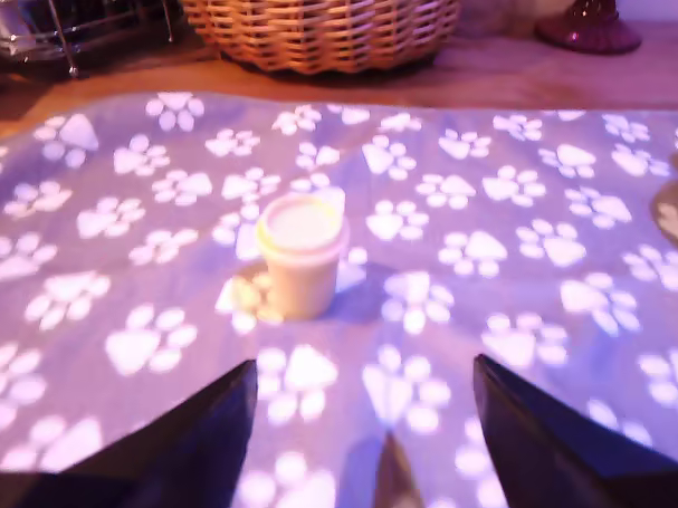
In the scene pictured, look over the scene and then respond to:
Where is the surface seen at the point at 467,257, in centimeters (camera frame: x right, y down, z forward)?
(6.0, 0.2, 23.6)

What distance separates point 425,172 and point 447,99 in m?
0.104

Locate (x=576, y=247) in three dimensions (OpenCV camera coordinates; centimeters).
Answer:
(11.3, -0.3, 24.0)

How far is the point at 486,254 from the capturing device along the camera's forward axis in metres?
0.237

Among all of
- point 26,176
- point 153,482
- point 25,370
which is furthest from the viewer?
point 26,176

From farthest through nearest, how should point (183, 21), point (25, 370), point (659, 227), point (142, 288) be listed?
point (183, 21) → point (659, 227) → point (142, 288) → point (25, 370)

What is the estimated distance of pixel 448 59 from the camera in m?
0.426

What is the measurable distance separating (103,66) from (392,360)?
1.184 feet

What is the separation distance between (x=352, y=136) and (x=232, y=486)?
0.247 m

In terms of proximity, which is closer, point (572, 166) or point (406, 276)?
point (406, 276)

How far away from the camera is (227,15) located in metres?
0.363

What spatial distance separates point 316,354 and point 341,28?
25.0cm

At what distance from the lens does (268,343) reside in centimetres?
19.7

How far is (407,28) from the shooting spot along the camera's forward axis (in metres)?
0.361

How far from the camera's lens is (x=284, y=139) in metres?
0.316

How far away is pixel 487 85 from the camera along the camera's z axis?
38.7 centimetres

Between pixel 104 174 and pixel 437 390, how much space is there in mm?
219

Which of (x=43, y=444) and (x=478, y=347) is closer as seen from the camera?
(x=43, y=444)

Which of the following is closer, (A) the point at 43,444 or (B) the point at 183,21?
(A) the point at 43,444

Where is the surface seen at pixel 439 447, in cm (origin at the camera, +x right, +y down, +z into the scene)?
(3.3, 6.3, 16.5)

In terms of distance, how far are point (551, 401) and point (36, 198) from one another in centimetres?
27.1

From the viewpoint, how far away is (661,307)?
210 mm

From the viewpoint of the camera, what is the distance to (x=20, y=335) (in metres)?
0.201
